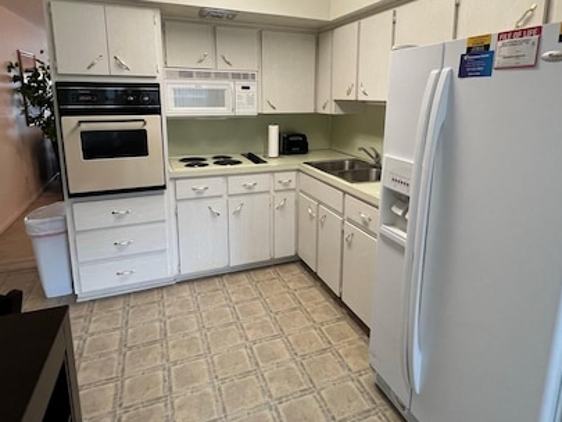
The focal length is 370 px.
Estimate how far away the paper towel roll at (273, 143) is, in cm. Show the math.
Edges: (273, 124), (273, 158)
Real span ≈ 30.7 cm
Apparent span = 158 - 124 = 34 px
Depth = focal length * real span / apparent span = 370 * 30.7 / 34 = 334.1 cm
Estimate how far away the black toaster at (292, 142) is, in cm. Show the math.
Edges: (280, 143), (308, 143)
Real span ≈ 27.1 cm
Apparent span = 308 - 280 = 28 px
Depth = focal length * real span / apparent span = 370 * 27.1 / 28 = 358.1 cm
